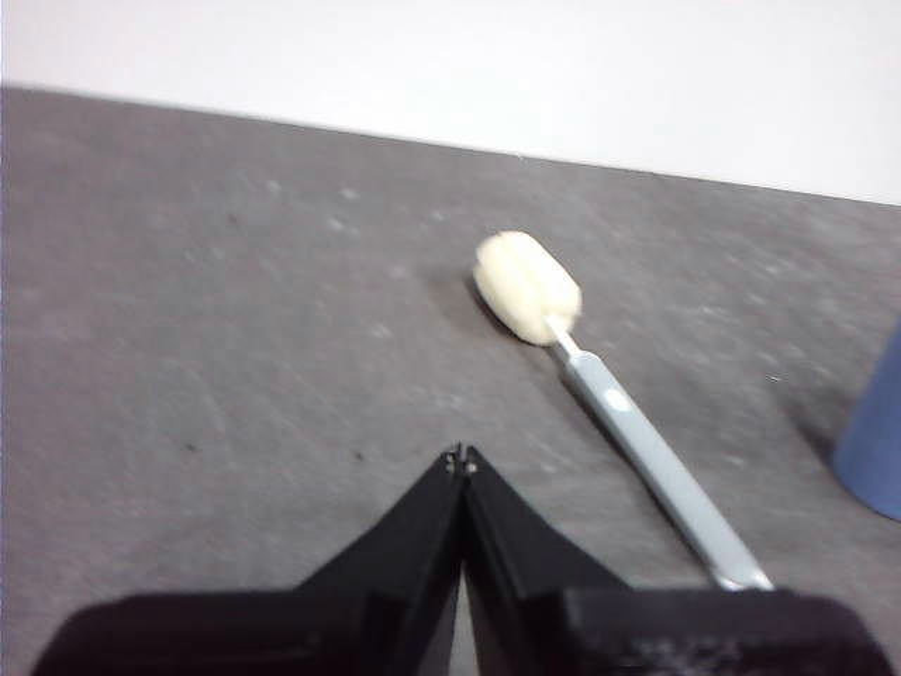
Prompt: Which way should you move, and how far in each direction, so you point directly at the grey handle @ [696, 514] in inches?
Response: right: 4.3 inches, down: 4.3 inches

